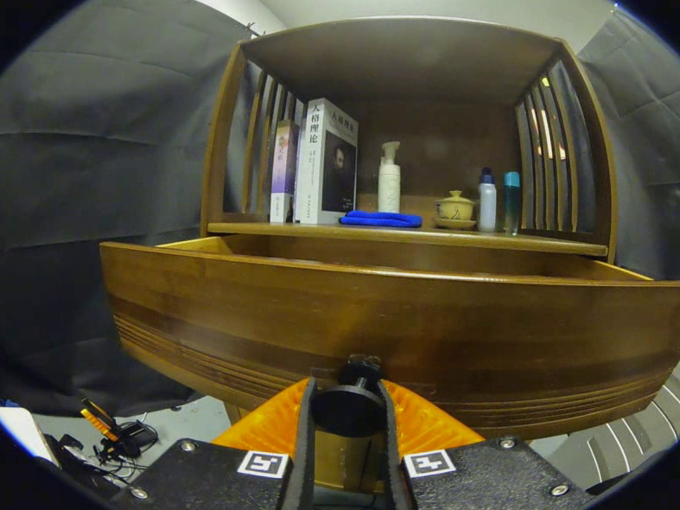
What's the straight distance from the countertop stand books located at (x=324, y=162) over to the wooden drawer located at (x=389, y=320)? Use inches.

15.9

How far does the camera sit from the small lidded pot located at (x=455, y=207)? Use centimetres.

49.4

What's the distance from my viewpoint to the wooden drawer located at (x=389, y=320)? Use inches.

5.8

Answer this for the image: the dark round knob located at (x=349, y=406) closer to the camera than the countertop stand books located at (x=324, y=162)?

Yes

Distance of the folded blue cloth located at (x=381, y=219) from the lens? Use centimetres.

50.2

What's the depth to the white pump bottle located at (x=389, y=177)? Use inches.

21.3

